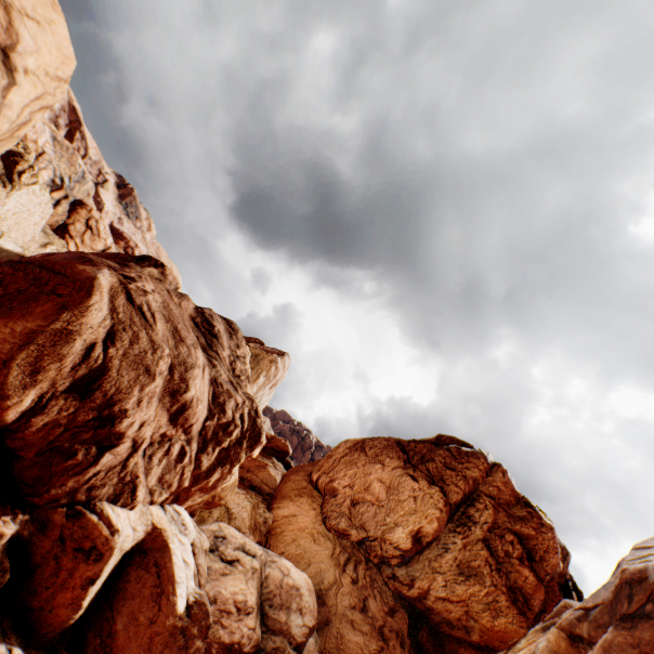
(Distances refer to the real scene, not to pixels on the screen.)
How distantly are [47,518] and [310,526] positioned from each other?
25424 millimetres

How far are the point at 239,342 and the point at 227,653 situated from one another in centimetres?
1822

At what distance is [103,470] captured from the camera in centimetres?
1270

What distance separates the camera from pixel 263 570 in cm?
2412

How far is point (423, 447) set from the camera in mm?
35119

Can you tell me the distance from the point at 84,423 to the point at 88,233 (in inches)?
1789

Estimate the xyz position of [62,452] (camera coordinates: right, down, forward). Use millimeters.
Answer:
(-8721, 4110, 11524)

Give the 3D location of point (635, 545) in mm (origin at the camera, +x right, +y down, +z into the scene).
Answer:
(9342, 6608, 10609)

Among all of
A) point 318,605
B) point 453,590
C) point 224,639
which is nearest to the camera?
point 224,639

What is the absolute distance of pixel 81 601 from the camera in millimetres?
10831

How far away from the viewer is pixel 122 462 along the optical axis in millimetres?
13355

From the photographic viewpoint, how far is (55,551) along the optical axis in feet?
36.9

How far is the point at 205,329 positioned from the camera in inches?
842

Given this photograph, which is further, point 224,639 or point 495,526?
point 495,526

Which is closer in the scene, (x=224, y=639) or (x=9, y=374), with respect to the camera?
(x=9, y=374)

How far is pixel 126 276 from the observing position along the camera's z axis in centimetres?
1527

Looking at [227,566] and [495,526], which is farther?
[495,526]

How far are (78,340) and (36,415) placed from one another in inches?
100

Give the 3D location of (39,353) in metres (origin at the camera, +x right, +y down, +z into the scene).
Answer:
(-8.85, 0.81, 10.71)

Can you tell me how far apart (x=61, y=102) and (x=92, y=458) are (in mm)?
102022

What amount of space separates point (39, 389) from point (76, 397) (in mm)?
1051

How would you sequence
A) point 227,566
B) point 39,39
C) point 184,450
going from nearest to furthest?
point 39,39
point 184,450
point 227,566

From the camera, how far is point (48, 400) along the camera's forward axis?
1083 centimetres
